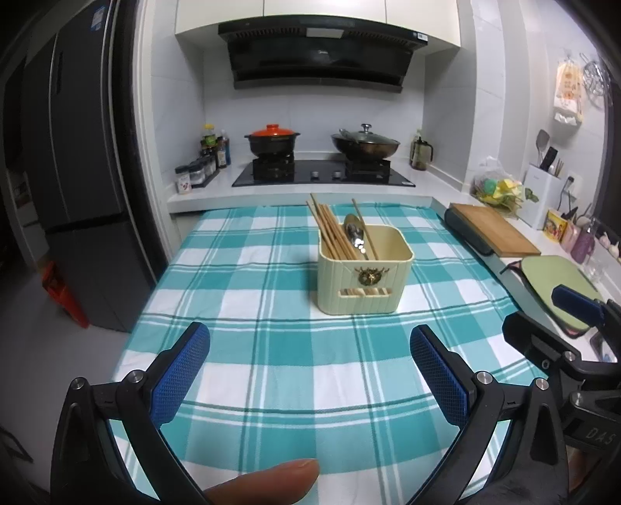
| z offset the lidded wok at (x=365, y=144) from the teal checked tablecloth at (x=272, y=350) | 20.1 inches. |
| the orange-lidded pot at (x=272, y=140) depth estimate | 35.7 inches. |
| camera depth of the metal spoon at (x=354, y=229) | 17.8 inches. |
| Distance (the metal spoon at (x=354, y=229), point (x=159, y=394)) | 16.8 inches. |
| proximity winner the stove at (x=322, y=175) vs the cream plastic utensil holder at (x=365, y=280) | The cream plastic utensil holder. |
| distance between the stove at (x=322, y=175) and point (x=209, y=224) | 20.2 inches. |
| closer to camera (point (x=208, y=255) vs point (x=412, y=377)) | Point (x=412, y=377). |
| point (x=386, y=195) z distance from camera | 32.3 inches. |
